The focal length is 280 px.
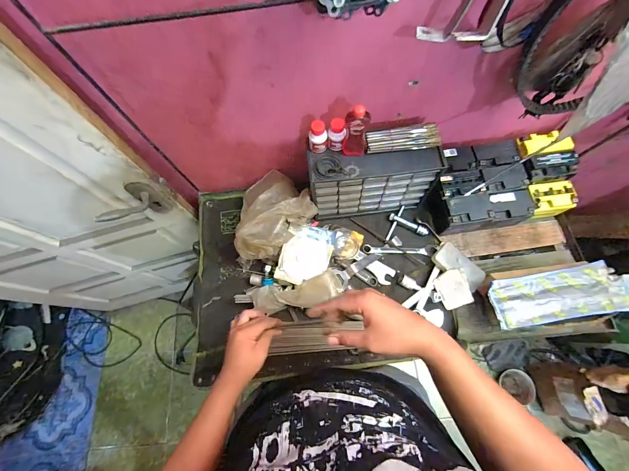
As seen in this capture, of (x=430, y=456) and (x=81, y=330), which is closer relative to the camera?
(x=430, y=456)

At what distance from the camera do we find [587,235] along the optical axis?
1142mm

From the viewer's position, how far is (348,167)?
0.606 meters

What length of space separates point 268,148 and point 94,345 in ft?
4.737

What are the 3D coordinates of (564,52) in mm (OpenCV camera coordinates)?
(410, -300, 452)

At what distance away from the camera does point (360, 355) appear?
0.640 meters

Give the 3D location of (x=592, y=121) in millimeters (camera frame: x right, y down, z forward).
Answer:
(444, -182, 441)

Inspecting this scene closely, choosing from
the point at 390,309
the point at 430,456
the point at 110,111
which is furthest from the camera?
the point at 110,111

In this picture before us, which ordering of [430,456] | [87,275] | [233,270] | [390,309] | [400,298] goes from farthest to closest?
1. [87,275]
2. [233,270]
3. [400,298]
4. [390,309]
5. [430,456]

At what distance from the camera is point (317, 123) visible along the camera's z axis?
1.850ft

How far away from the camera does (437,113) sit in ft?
2.111

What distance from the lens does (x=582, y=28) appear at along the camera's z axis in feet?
1.391

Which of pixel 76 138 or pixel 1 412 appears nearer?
pixel 76 138

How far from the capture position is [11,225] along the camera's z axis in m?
0.660

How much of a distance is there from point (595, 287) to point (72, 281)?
1.521 m

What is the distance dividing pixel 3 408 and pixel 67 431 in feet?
0.897

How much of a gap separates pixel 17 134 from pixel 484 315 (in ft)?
3.311

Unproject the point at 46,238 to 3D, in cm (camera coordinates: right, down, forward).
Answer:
(-71.9, 0.8, 73.9)

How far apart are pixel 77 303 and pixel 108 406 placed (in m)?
0.515

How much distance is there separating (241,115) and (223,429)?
589mm

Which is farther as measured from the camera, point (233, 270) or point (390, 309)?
point (233, 270)

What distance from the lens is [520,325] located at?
60.1cm

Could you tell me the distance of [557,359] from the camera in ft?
4.052
